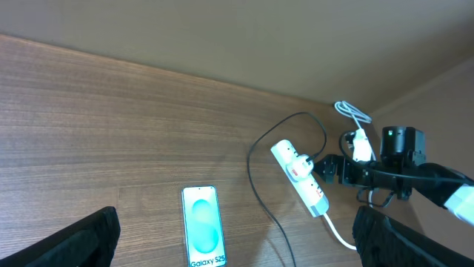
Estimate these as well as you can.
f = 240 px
### Which way is the phone located at 203,225 from the fingertips, left or right, and how far?
(A) right: 6.2 centimeters
(B) left: 6.2 centimeters
(B)

### How far past the fingertips, in the pointing direction, is the phone located at 203,225?
(A) 49.9 centimeters
(B) 25.2 centimeters
(B)

### In the wrist cam, what up/down offset separates the end effector's pointing axis from the phone located at 203,225?
(A) down: 27.2 centimeters
(B) up: 27.2 centimeters
(A)

